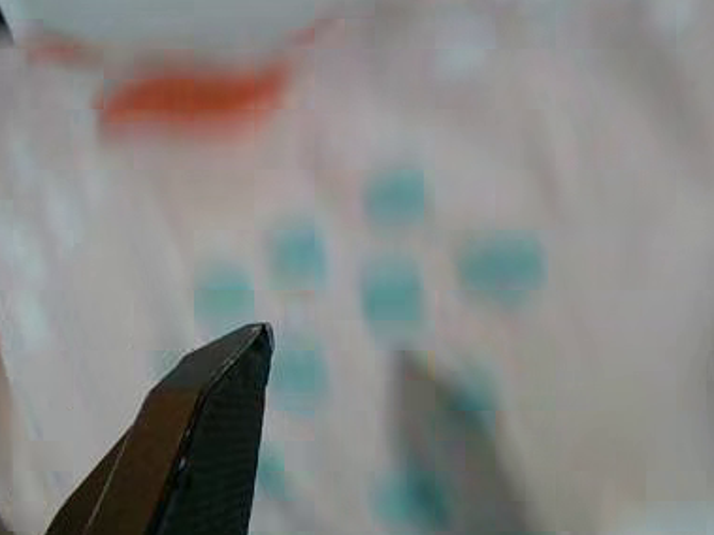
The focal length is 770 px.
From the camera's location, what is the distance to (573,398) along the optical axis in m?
0.143

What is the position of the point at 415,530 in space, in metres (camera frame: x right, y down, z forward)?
(0.012, 0.055, 0.161)

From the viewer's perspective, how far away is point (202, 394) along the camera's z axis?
8.9 centimetres

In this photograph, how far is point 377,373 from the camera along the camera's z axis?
0.158m

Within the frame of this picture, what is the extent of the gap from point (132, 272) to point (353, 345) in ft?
0.159

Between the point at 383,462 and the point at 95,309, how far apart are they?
0.071 metres

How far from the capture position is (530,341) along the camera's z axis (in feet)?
0.478

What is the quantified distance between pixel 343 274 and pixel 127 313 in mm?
46

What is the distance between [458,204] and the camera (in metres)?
0.151

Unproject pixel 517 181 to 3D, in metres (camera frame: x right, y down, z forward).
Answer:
(0.032, -0.017, 0.148)

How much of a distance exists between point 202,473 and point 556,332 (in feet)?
0.266

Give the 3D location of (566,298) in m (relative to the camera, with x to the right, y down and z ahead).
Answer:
(0.040, 0.006, 0.143)

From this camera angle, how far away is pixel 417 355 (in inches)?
6.07

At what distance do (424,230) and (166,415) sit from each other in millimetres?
79

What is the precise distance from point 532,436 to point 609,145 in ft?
0.191

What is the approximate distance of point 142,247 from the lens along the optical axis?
16.8cm

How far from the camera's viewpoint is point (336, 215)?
0.162 m

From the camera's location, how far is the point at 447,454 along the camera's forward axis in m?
0.154
